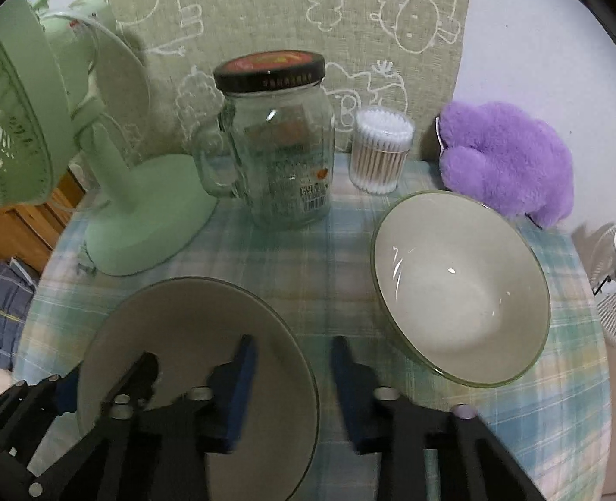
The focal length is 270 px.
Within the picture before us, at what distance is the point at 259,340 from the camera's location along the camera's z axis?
0.118 meters

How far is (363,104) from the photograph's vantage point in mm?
258

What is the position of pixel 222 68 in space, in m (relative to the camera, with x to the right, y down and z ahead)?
(-0.051, -0.117, 0.134)

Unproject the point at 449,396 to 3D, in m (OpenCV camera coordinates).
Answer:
(0.101, 0.098, 0.145)

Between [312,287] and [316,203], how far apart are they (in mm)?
66

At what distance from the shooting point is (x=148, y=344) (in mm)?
127

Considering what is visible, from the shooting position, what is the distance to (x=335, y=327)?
0.586 feet

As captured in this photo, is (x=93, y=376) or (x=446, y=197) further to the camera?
(x=446, y=197)

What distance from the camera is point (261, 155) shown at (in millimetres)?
165

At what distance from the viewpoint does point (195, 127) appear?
0.913 ft

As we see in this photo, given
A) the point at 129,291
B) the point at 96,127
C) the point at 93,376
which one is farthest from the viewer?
the point at 129,291

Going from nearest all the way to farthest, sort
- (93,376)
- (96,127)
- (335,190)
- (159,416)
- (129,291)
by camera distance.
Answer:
(159,416), (93,376), (96,127), (129,291), (335,190)

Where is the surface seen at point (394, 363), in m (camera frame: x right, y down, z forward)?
(0.060, 0.075, 0.162)

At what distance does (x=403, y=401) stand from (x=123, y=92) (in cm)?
37.4

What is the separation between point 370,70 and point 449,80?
89 millimetres

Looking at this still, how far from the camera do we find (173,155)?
11.04 inches

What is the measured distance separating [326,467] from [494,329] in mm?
145

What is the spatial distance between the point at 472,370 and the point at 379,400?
2.73 inches

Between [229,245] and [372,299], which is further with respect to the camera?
[229,245]

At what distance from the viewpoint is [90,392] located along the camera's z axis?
89 mm

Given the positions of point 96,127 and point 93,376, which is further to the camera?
point 96,127

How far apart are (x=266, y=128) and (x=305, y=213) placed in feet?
0.265

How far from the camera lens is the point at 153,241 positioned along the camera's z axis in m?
0.211
